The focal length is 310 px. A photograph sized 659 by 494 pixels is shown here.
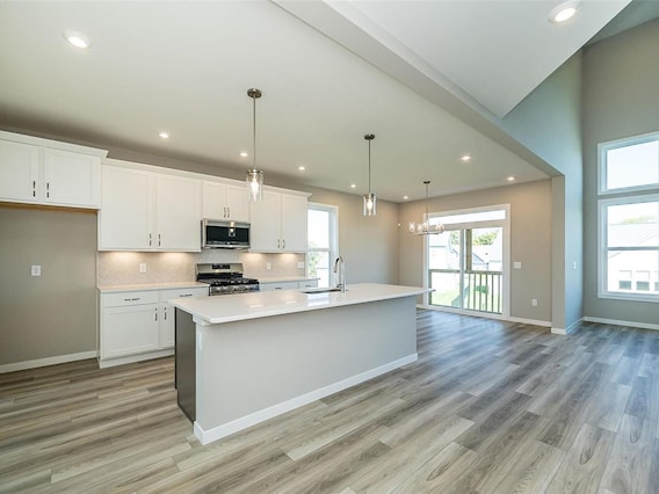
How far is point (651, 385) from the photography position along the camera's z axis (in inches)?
126

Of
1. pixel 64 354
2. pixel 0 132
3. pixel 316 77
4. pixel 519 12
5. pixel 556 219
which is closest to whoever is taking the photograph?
pixel 519 12

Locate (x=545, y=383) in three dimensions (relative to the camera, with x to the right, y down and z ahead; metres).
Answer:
(2.25, 1.42, 3.27)

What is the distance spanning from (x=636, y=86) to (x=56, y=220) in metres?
9.36

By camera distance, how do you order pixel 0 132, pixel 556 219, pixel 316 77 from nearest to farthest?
pixel 316 77 → pixel 0 132 → pixel 556 219

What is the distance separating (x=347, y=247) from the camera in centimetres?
699

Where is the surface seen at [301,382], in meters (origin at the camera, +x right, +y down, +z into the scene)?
(-0.25, 1.20, 2.73)

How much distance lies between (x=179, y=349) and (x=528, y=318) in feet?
20.4

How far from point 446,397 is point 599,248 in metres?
5.33

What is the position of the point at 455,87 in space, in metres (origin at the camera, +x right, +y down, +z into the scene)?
(1.07, -1.36, 2.65)

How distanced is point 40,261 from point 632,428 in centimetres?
599

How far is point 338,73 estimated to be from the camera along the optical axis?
2446 mm

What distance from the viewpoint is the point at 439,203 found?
743 cm

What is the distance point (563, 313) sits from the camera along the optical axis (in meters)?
5.22

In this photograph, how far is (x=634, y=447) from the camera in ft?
7.23

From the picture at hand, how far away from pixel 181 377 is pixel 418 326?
4.23 meters

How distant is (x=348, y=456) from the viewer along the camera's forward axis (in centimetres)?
204

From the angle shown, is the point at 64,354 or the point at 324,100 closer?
the point at 324,100

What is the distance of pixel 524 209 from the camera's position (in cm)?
616

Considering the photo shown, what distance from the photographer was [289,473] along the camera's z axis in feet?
6.14

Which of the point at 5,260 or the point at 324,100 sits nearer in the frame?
the point at 324,100

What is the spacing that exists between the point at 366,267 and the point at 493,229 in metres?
2.85

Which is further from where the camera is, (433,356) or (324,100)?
(433,356)
